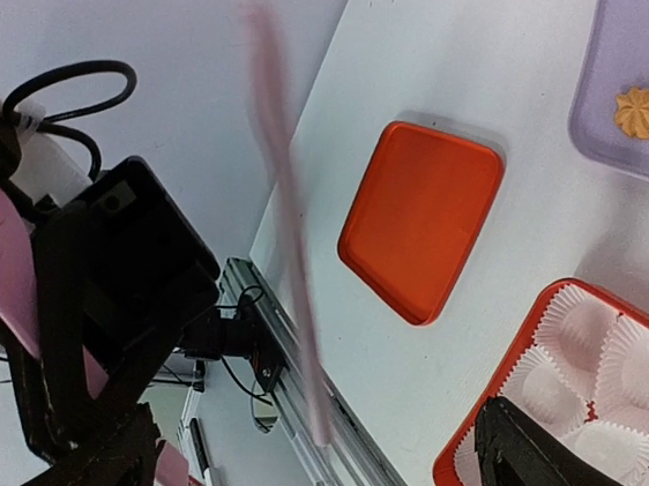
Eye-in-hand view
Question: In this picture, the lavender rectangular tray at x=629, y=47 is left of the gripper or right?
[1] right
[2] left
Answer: 1

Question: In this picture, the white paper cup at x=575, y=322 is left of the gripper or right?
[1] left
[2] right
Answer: 2

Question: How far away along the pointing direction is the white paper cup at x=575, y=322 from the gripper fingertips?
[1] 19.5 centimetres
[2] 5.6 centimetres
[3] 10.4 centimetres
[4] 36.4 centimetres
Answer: 3

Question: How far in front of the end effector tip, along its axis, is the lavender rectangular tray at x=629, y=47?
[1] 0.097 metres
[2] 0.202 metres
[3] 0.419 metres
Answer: 2

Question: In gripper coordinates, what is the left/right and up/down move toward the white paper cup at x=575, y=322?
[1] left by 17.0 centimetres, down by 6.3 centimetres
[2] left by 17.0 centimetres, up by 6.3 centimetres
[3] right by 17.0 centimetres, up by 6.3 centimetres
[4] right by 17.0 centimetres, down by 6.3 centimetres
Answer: 4

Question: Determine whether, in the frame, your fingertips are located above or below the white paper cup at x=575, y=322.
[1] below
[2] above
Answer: 1

